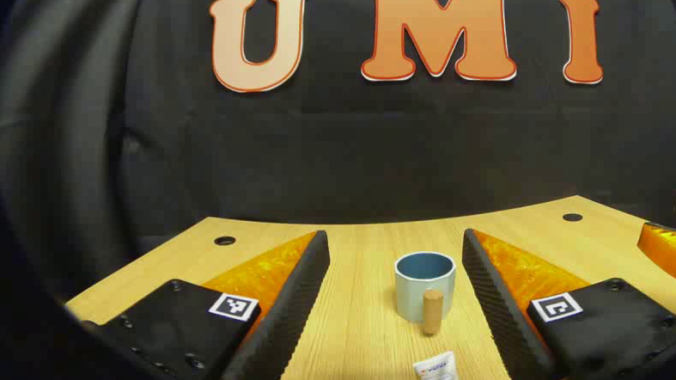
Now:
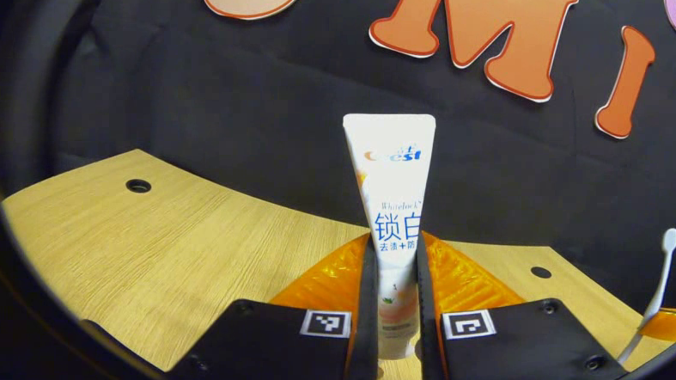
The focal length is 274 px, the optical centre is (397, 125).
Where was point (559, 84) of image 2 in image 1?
[520, 60]
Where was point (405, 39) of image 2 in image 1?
[390, 69]
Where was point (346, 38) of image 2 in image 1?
[346, 82]
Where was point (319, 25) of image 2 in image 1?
[322, 78]
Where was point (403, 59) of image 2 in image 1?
[393, 84]
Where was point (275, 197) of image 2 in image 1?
[337, 218]
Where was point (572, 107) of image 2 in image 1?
[539, 72]
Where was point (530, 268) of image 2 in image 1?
[562, 216]
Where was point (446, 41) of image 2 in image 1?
[419, 60]
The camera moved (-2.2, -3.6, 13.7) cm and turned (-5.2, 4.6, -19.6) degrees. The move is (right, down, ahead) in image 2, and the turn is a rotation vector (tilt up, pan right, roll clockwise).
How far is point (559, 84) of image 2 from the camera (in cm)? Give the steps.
Match in image 1: (520, 60)
Lens distortion: too large to triangulate
Depth ≈ 48.1 cm
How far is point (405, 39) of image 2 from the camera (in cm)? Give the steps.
Match in image 1: (390, 69)
Lens distortion: too large to triangulate
Depth ≈ 45.0 cm
